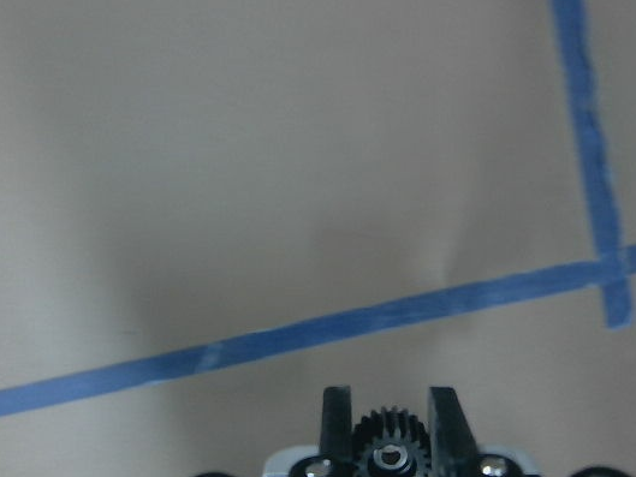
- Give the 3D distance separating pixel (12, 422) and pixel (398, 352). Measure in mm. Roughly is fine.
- 159 mm
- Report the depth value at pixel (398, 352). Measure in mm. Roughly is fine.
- 214 mm
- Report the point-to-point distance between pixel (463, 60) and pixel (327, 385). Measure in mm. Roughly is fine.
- 131 mm
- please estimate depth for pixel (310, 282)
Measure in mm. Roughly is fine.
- 210 mm
